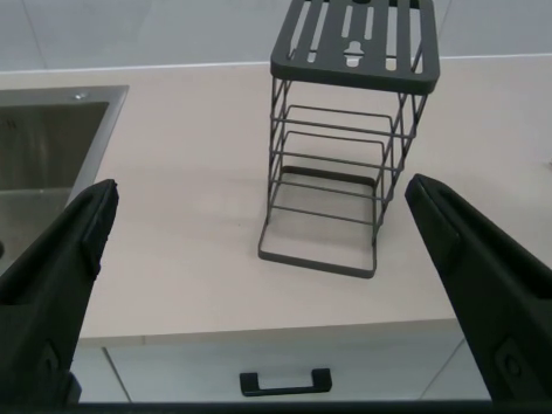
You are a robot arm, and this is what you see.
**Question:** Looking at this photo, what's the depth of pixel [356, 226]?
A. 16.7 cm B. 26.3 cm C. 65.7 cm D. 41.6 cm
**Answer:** D

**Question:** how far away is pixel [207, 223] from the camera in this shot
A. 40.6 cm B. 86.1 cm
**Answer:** A

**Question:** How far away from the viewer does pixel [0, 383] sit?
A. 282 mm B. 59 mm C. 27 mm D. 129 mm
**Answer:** B

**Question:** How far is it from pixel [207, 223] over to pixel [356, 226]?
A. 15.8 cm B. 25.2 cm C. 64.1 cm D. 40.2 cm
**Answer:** A

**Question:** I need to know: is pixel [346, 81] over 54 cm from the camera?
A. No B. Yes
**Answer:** A

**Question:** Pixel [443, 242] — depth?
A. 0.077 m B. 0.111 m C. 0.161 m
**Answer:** B

